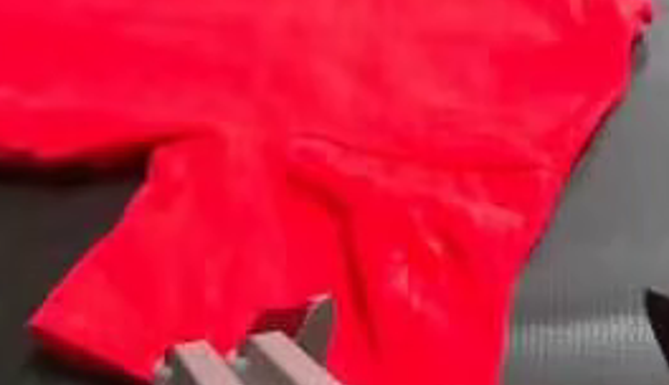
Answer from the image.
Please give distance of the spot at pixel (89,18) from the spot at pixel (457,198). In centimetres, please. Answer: 22.0 cm
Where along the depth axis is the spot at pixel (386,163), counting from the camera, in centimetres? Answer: 31.4 cm
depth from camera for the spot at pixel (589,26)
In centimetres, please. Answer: 35.3 cm
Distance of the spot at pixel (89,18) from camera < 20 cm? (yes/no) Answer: no
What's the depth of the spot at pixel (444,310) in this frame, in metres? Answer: 0.264 m
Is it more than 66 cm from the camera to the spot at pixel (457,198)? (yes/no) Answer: no
